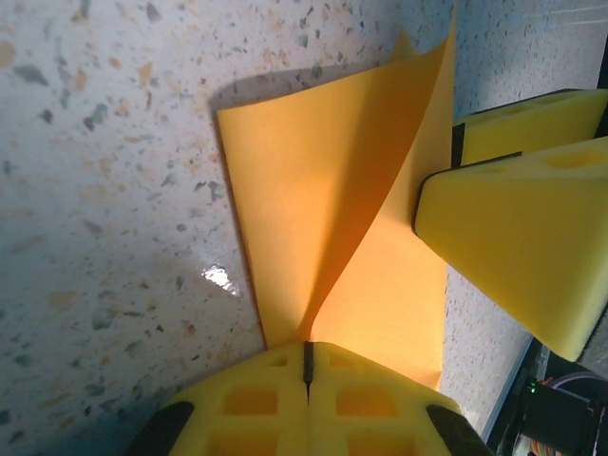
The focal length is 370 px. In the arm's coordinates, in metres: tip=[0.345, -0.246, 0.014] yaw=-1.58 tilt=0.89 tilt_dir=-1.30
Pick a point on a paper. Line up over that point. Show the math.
Paper: pixel (314, 190)
Where the gripper would land: (295, 356)
Offset right in the picture: about 0.002 m
Offset up in the picture: about 0.043 m
Picture right, in the arm's axes = (cos(yaw), sin(yaw)) = (cos(-1.58), sin(-1.58)) = (-0.009, -1.000)
Picture up, in the arm's axes = (-sin(yaw), cos(yaw)) = (1.000, -0.009)
Move = offset right * picture right + offset up * picture up = 0.002 * (-0.009, -1.000) + 0.043 * (1.000, -0.009) = (0.043, -0.002) m
New position = tip + move = (0.345, -0.246) + (0.043, -0.002) = (0.388, -0.248) m
Length of the move = sqrt(0.043^2 + (-0.002)^2) = 0.043 m
Lined up to begin with (within 0.02 m)? 0.043 >= 0.02, so no
